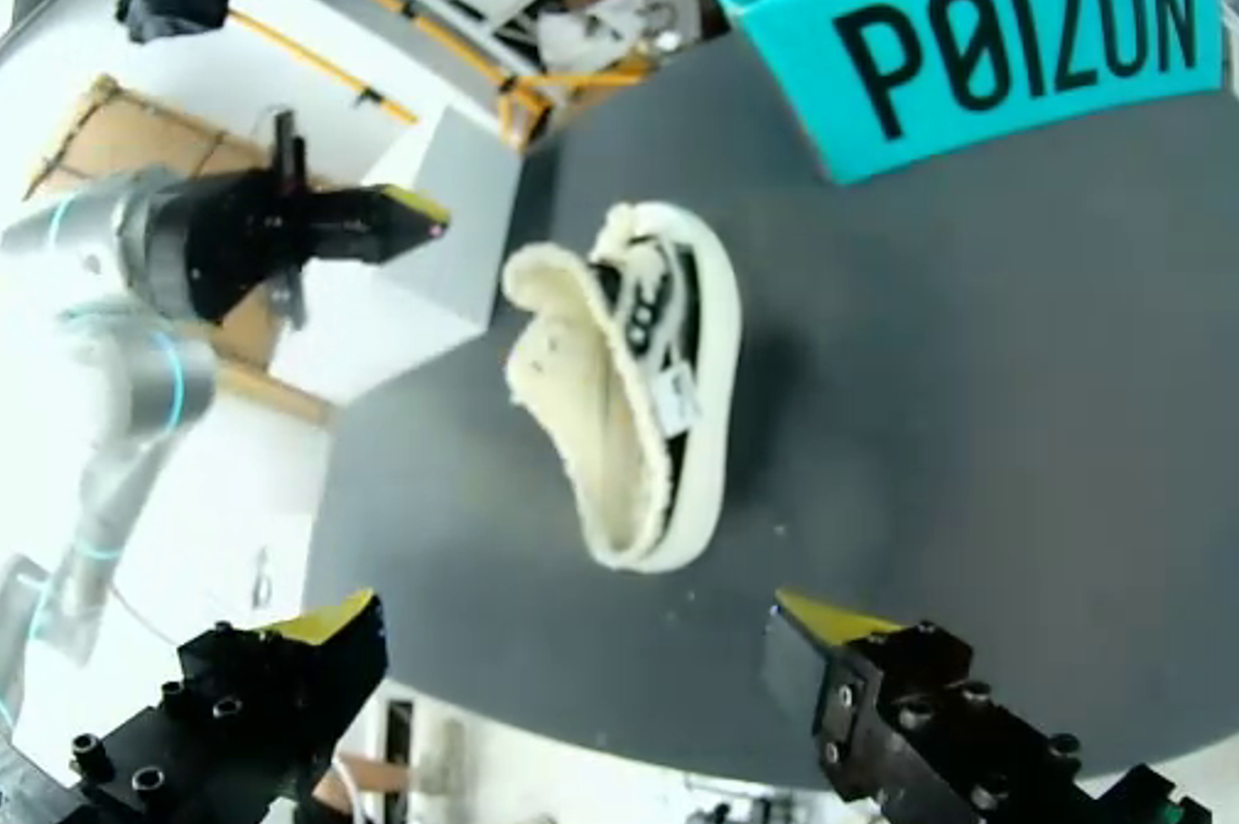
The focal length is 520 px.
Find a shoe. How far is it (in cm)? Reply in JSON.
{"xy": [639, 381], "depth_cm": 26.4}
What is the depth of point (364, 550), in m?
0.59
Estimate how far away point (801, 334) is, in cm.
29.8
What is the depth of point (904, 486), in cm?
22.9
